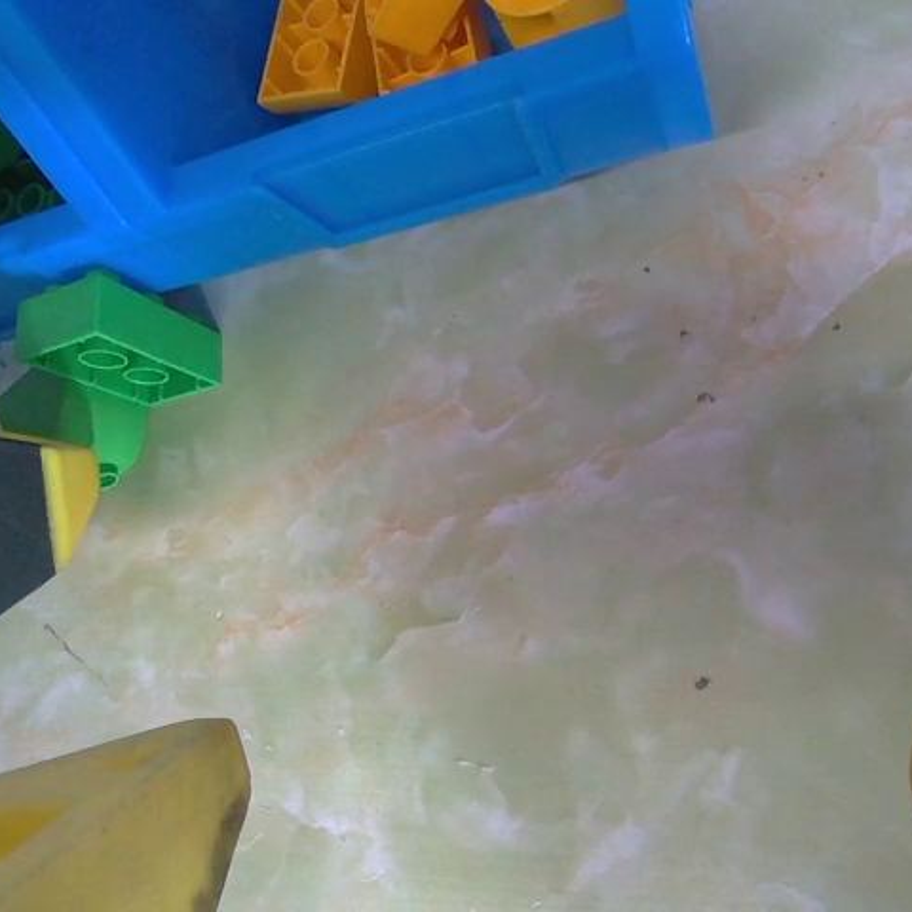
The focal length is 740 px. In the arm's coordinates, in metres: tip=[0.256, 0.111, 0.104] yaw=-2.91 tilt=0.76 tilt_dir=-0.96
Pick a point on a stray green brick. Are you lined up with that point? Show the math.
Stray green brick: pixel (99, 333)
Spot straight below the gripper: (706, 702)
Gap right in the image ≈ -0.154 m
Gap up in the image ≈ 0.101 m
Image right, in the arm's axes = (cos(yaw), sin(yaw)) = (cos(-2.91), sin(-2.91)) = (-0.973, -0.230)
Image up, in the arm's axes = (-sin(yaw), cos(yaw)) = (0.230, -0.973)
Move = gap right × image right + gap up × image up = -0.154 × (-0.973, -0.230) + 0.101 × (0.230, -0.973) = (0.173, -0.063) m
Target = tip + move = (0.256, 0.111) + (0.173, -0.063) = (0.429, 0.048) m
Distance to move = √(0.173² + (-0.063)²) = 0.184 m
Lined up (within 0.02 m)? 0.184 ≥ 0.02, so no
